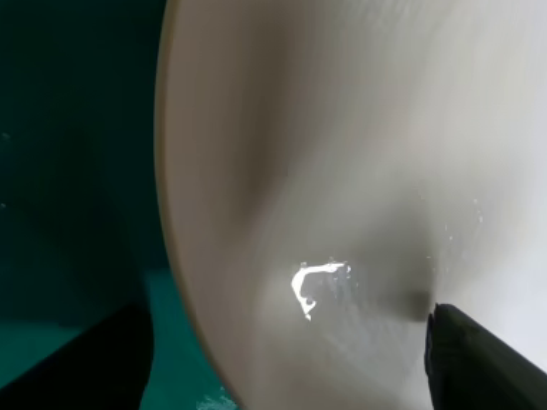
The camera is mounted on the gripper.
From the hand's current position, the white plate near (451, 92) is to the right.
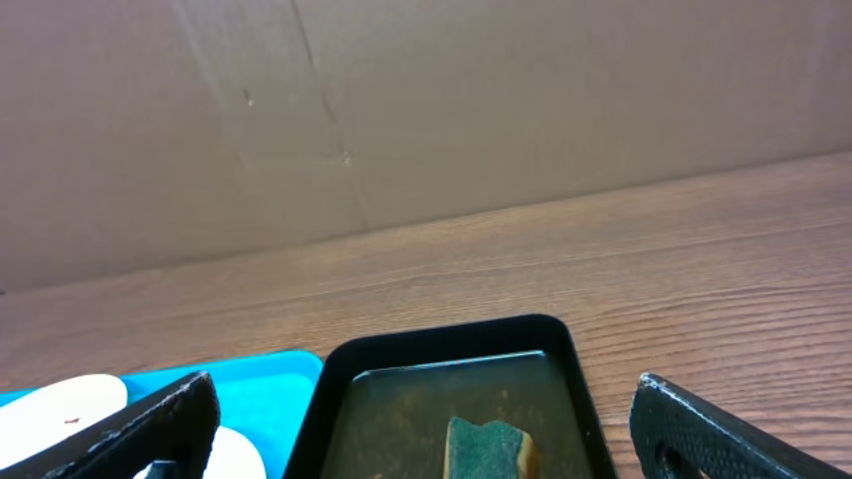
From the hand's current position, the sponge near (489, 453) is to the right.
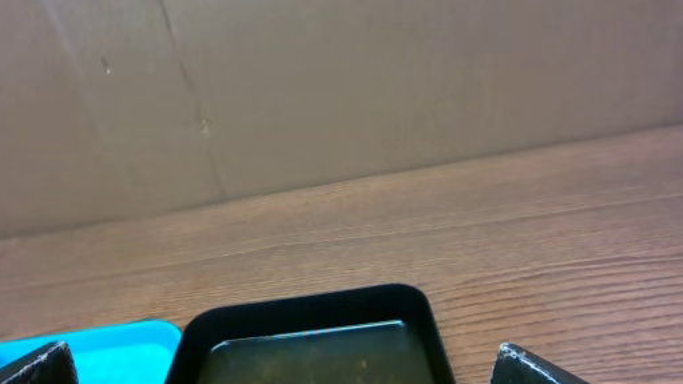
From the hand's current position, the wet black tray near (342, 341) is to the right.
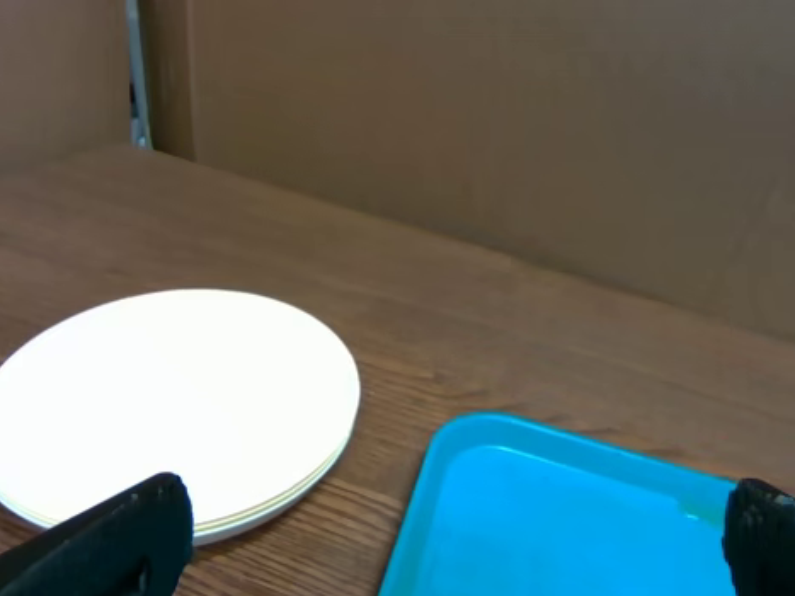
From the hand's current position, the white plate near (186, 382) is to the left.
